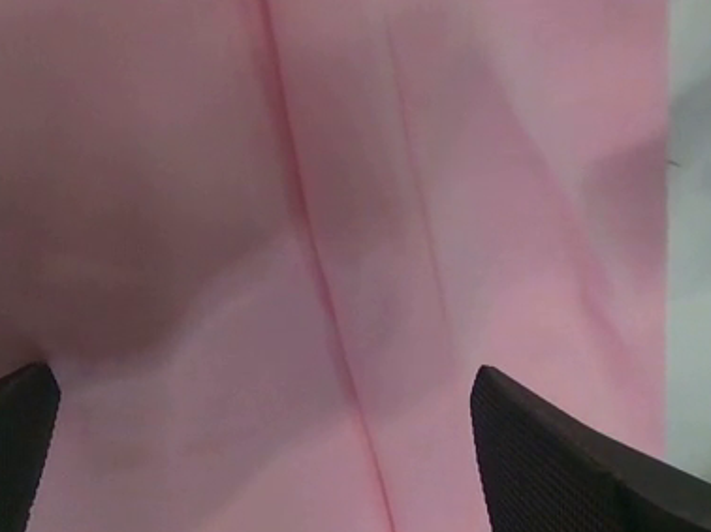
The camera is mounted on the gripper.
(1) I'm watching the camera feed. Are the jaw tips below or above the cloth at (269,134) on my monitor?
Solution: below
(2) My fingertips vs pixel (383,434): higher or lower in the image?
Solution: higher
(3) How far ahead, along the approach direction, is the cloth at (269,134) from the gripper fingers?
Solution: 4.2 cm
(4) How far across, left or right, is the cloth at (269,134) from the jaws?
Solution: 0.2 cm right
